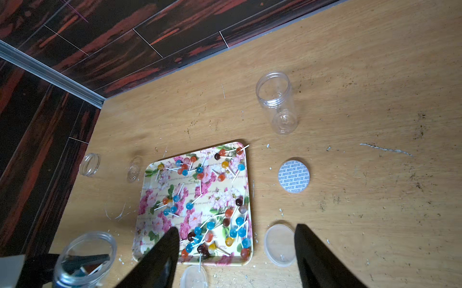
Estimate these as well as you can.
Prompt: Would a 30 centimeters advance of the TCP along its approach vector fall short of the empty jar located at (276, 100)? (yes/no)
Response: No

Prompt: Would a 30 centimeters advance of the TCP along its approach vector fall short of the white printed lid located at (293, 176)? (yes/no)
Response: No

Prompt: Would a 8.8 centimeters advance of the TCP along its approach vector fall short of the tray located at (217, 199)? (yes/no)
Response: Yes

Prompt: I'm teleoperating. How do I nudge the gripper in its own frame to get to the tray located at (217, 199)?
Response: Shift 0.036 meters left, 0.163 meters down and 0.189 meters forward.

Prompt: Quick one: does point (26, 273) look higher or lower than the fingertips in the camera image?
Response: Point (26, 273) is lower in the camera image.

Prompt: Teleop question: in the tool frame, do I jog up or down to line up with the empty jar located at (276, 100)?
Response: Go up.

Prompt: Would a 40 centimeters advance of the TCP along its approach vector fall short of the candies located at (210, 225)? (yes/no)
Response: No

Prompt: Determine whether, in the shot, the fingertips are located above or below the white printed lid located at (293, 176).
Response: The fingertips appear below the white printed lid located at (293, 176) in the shot.

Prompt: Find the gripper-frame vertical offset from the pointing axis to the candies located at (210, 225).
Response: Move the gripper 0.189 meters down.

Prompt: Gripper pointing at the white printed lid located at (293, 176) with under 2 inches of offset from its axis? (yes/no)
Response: No

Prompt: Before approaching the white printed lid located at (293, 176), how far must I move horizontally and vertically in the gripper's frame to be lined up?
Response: Shift 0.103 meters right and 0.087 meters down.

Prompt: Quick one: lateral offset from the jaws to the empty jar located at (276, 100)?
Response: I'd say 0.058 meters right.

